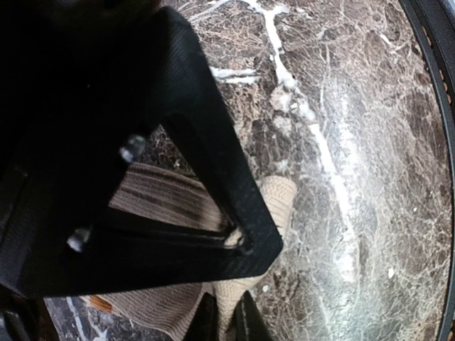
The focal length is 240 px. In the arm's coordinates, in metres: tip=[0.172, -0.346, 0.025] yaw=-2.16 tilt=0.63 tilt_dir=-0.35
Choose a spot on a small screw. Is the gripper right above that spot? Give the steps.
Small screw: pixel (131, 150)
Where the gripper would land: (226, 298)
Error right in the image ≈ -0.005 m
Error up in the image ≈ 0.046 m
Image right, in the arm's axes = (cos(yaw), sin(yaw)) = (cos(-2.16), sin(-2.16)) = (-0.556, -0.831)
Image up, in the arm's axes = (-sin(yaw), cos(yaw)) = (0.831, -0.556)
Move = error right × image right + error up × image up = -0.005 × (-0.556, -0.831) + 0.046 × (0.831, -0.556) = (0.041, -0.021) m
Goal = tip + move = (0.172, -0.346) + (0.041, -0.021) = (0.213, -0.367) m
Length of the move = √(0.041² + (-0.021)²) = 0.046 m
Lined up (within 0.02 m)? 0.046 ≥ 0.02, so no
